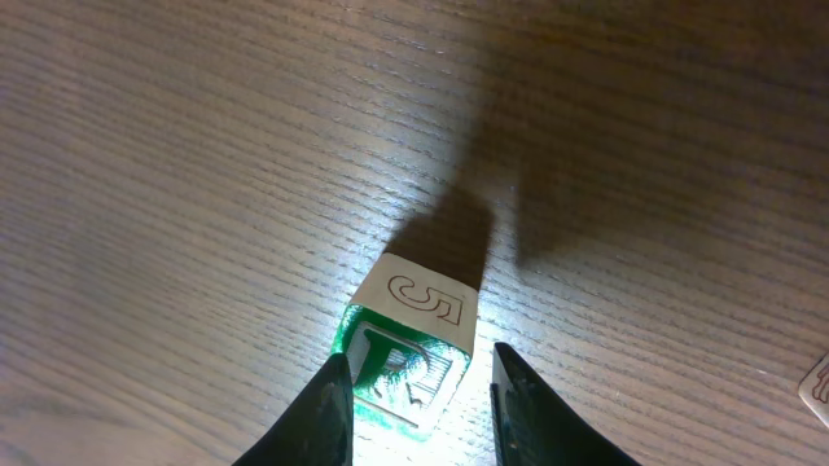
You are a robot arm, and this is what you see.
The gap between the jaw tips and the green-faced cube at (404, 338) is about 1.1 cm.
